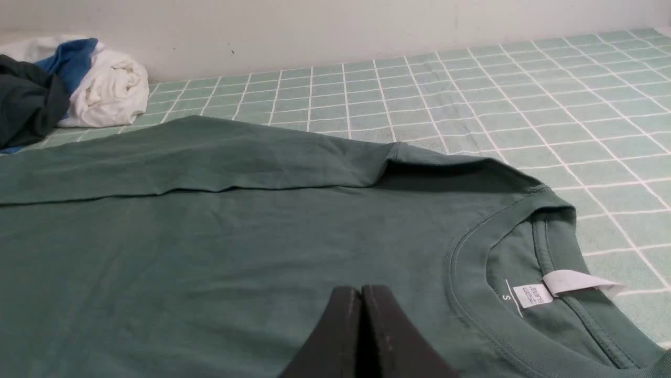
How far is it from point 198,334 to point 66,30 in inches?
24.58

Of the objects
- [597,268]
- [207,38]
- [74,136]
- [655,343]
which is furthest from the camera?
[207,38]

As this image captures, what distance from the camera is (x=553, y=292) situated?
30.9 centimetres

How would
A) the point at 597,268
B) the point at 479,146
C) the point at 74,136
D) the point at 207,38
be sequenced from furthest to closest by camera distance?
the point at 207,38 → the point at 74,136 → the point at 479,146 → the point at 597,268

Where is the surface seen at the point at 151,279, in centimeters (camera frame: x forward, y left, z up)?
(36.3, 14.8, -6.2)

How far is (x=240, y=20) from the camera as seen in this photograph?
0.721 meters

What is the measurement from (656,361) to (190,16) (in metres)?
0.705

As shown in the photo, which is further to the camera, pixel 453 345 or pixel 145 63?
pixel 145 63

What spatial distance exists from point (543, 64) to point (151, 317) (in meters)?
0.594

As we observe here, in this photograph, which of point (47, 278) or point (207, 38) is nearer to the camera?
point (47, 278)

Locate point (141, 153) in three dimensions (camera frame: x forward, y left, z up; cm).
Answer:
(52.6, 22.5, 4.9)

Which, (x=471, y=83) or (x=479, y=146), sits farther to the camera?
(x=471, y=83)

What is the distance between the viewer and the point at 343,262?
35.9cm

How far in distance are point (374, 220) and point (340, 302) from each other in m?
0.297

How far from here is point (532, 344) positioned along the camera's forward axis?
0.278 meters

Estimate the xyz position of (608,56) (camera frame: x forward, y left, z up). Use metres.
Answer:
(0.668, -0.367, 0.197)

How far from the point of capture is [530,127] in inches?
20.19

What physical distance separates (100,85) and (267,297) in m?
0.490

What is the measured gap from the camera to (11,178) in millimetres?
481

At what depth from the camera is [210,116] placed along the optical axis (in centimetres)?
63.2

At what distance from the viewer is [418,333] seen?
9.0cm

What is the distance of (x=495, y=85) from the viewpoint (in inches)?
24.57

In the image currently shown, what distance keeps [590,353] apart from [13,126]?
64.7 cm
